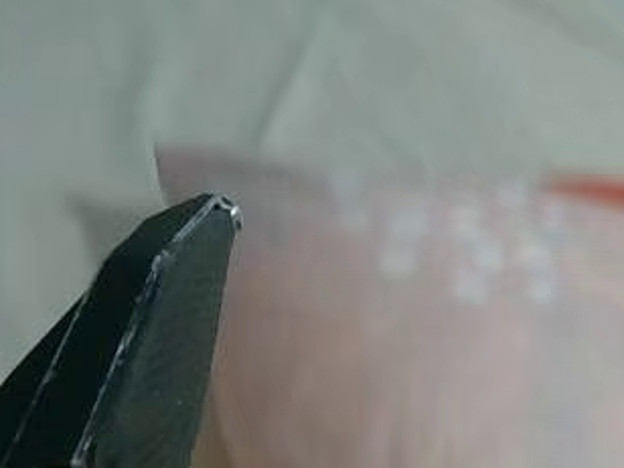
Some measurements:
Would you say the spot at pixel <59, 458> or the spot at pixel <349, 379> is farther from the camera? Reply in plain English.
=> Of the spot at pixel <59, 458> and the spot at pixel <349, 379>, the camera is farther from the spot at pixel <349, 379>.
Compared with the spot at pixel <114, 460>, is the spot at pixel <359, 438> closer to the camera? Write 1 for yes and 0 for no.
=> 0
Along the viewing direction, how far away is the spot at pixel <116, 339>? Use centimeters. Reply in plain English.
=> From the lens, the spot at pixel <116, 339> is about 8.0 centimetres away.
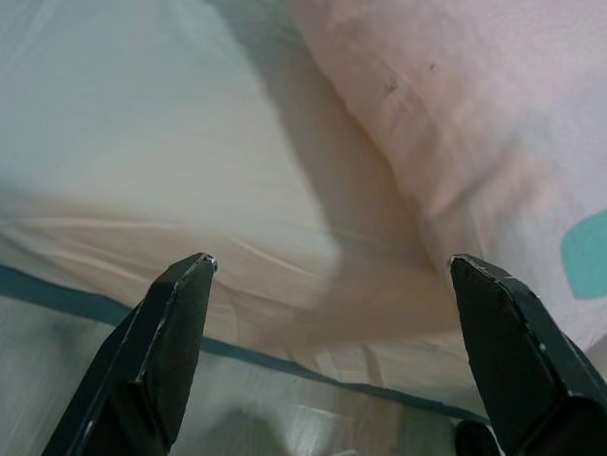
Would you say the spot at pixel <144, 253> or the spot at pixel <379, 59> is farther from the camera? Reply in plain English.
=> Of the spot at pixel <144, 253> and the spot at pixel <379, 59>, the camera is farther from the spot at pixel <144, 253>.
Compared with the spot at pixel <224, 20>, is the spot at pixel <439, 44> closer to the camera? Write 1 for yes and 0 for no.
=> 1
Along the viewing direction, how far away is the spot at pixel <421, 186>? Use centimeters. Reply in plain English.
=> From the lens, the spot at pixel <421, 186> is about 23.7 centimetres away.
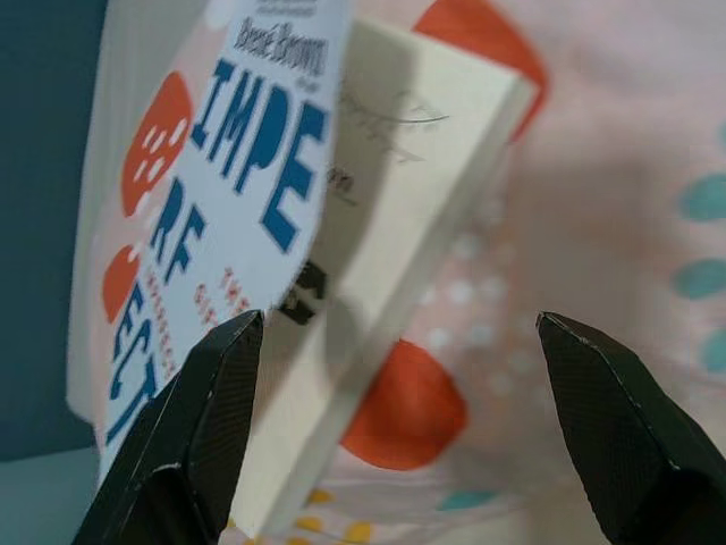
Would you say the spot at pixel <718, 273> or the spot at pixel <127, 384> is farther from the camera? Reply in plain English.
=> Of the spot at pixel <718, 273> and the spot at pixel <127, 384>, the camera is farther from the spot at pixel <127, 384>.
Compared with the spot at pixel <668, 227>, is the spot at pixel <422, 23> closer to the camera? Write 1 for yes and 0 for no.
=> 0
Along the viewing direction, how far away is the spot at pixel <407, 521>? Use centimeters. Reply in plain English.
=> From the lens, the spot at pixel <407, 521> is about 18.3 centimetres away.
